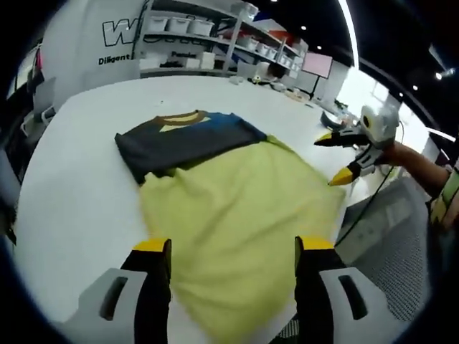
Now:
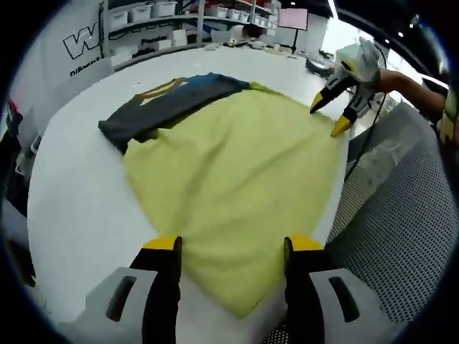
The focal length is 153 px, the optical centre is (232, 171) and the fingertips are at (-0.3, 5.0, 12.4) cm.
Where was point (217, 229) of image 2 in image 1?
[218, 277]
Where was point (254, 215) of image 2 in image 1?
[252, 272]
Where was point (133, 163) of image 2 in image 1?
[149, 199]
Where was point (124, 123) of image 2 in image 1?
[143, 149]
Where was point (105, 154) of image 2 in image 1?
[117, 174]
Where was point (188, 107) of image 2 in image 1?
[207, 152]
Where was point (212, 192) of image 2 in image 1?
[219, 244]
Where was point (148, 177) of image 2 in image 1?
[162, 218]
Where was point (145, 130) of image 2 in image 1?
[164, 167]
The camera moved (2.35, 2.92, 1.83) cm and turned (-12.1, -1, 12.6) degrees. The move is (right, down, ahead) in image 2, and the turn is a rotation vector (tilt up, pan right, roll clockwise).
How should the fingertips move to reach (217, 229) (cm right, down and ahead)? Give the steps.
Same point in image 1: (218, 277)
Lens distortion: too large to triangulate
Depth ≈ 12.9 cm
Right of the camera ≈ -1.4 cm
Down from the camera ≈ 5.2 cm
Offset = (right, down, depth) - fingertips = (-1.4, 5.2, 12.9) - (-0.3, 5.0, 12.4) = (-1.1, 0.2, 0.5) cm
Between the fingers? yes
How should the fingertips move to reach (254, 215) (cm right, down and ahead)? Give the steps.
Same point in image 1: (252, 272)
Lens distortion: too large to triangulate
Depth ≈ 14.0 cm
Right of the camera ≈ 2.0 cm
Down from the camera ≈ 4.2 cm
Offset = (right, down, depth) - fingertips = (2.0, 4.2, 14.0) - (-0.3, 5.0, 12.4) = (2.3, -0.8, 1.6) cm
Between the fingers? no
